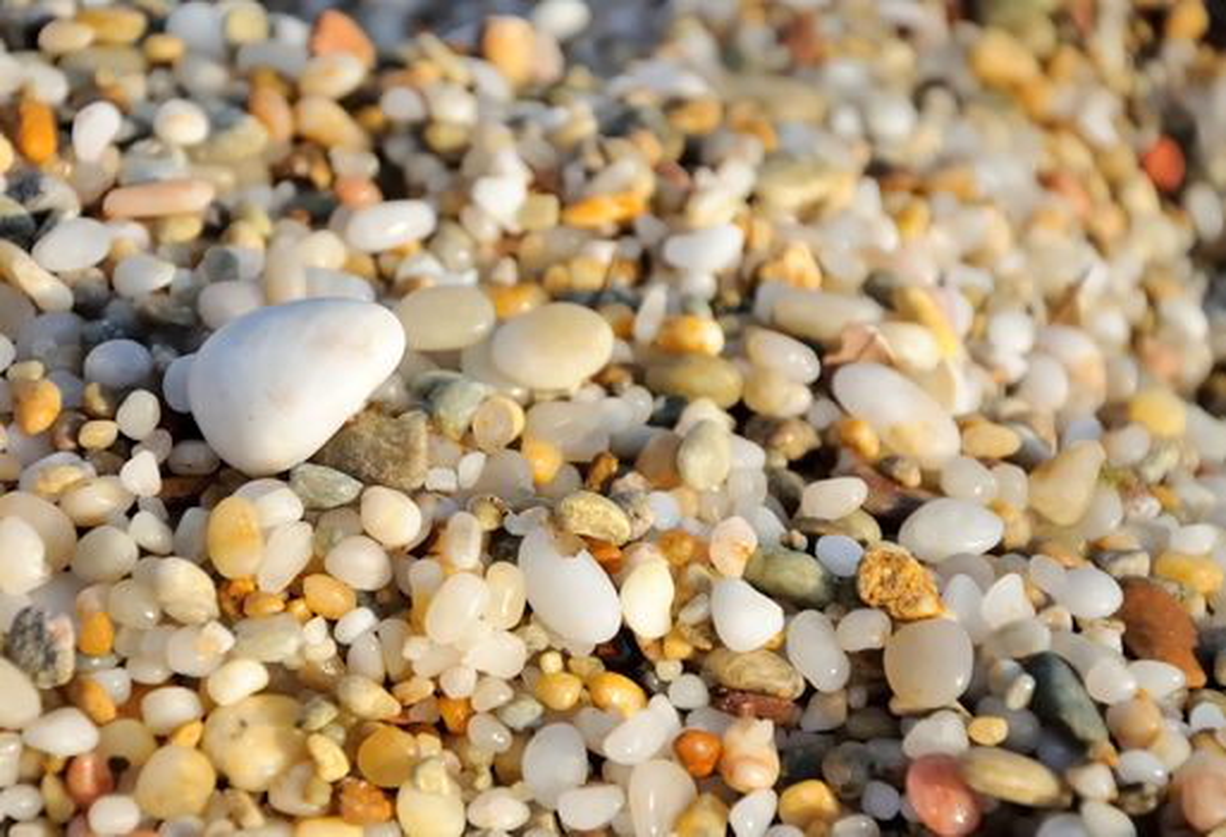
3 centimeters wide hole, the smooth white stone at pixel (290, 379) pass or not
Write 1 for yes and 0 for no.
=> 1
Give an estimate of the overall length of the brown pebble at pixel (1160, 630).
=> Maybe 1.5 centimeters.
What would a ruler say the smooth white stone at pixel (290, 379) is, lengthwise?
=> I'd guess 2.5 centimeters.
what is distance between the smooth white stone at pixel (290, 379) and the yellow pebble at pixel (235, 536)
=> I get 1.9 centimeters.
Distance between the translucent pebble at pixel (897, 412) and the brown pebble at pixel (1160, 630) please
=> 4.3 centimeters
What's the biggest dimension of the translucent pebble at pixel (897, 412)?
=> 1.8 centimeters or so.
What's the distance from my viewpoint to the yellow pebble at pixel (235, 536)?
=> I'd say 28.6 centimeters.
